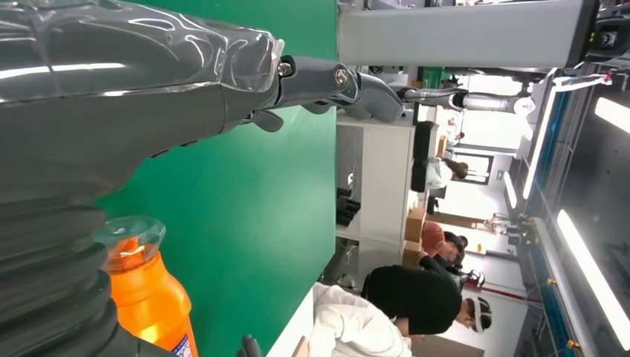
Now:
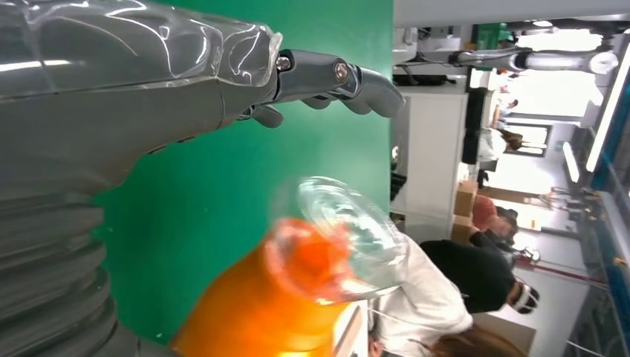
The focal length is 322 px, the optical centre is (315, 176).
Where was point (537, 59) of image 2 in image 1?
[472, 100]
